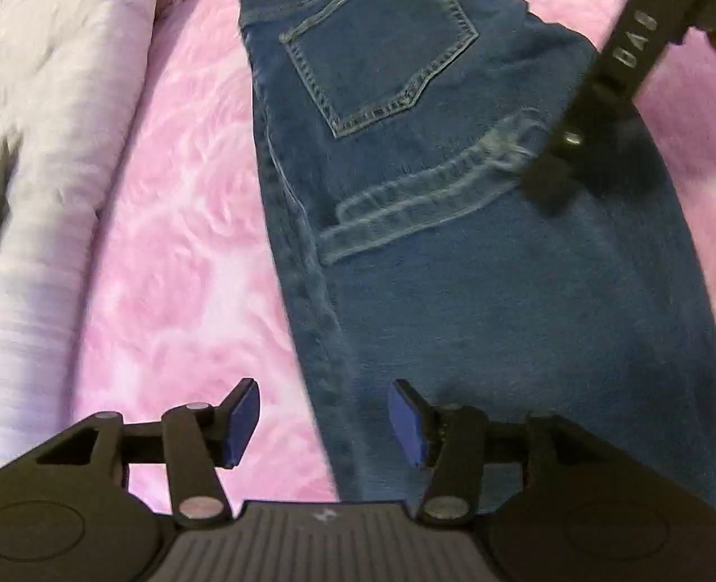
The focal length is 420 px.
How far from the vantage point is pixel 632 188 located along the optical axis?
0.18m

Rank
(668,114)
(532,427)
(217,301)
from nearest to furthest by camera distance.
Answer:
(532,427) → (668,114) → (217,301)

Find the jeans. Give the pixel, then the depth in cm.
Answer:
(473, 244), 21.0 cm

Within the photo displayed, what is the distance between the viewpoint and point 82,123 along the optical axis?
0.39 meters

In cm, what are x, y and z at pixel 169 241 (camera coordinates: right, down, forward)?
(-16.8, -4.5, 35.0)

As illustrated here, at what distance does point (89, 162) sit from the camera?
399 mm

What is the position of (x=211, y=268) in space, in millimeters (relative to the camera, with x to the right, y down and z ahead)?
(-115, -18, 316)

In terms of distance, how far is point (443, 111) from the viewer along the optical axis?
227 millimetres

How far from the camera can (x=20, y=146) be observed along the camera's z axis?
388mm

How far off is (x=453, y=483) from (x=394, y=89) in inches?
9.26

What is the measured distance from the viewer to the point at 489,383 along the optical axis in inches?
7.66

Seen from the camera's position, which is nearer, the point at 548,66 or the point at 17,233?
the point at 548,66

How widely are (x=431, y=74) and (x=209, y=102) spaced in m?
0.25

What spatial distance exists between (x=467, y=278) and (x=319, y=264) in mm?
88

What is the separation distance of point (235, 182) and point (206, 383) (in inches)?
6.44

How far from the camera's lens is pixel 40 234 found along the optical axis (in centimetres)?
35.6

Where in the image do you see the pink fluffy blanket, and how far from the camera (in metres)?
(176,277), 0.332 metres

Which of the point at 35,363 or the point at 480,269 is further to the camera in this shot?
the point at 35,363

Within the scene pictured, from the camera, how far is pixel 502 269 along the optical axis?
0.20 m

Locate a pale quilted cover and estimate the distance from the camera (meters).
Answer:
(52, 98), 0.382 meters
